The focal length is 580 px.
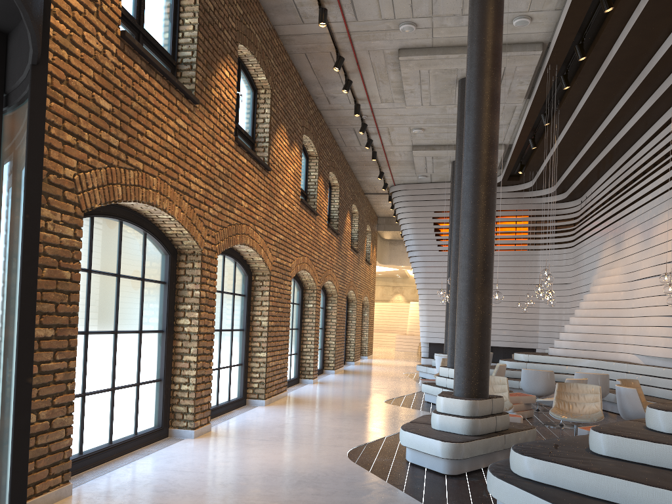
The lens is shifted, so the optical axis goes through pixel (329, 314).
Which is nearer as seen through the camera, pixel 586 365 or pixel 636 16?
pixel 636 16

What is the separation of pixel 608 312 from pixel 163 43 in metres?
10.1

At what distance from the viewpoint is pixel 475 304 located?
20.1ft

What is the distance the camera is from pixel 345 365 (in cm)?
1956

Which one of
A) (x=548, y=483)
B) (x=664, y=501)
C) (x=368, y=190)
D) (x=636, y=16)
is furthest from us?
(x=368, y=190)

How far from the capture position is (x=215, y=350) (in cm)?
842

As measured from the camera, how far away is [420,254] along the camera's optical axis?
19251 millimetres

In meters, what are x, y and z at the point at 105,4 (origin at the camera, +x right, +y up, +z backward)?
(-1.85, 2.56, -4.78)

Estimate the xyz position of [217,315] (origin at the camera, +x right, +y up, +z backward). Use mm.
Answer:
(-1629, -11, -8438)

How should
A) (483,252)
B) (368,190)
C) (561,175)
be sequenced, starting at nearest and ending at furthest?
(483,252)
(561,175)
(368,190)

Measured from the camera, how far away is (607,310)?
40.1ft

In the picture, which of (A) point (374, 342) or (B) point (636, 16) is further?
(A) point (374, 342)

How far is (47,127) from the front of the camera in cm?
411

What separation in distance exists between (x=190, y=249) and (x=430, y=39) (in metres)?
5.62

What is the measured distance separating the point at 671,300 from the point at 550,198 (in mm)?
10584

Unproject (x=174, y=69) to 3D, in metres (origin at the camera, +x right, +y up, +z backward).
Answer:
(-1.75, 2.77, -6.54)

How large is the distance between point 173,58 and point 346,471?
4898 millimetres

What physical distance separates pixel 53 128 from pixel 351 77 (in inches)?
314

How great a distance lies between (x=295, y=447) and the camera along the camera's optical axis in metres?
6.62

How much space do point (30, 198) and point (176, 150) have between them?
157 inches

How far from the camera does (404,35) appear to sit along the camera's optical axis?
9.37 meters

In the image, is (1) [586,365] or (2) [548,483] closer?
(2) [548,483]

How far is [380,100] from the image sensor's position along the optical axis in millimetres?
12159
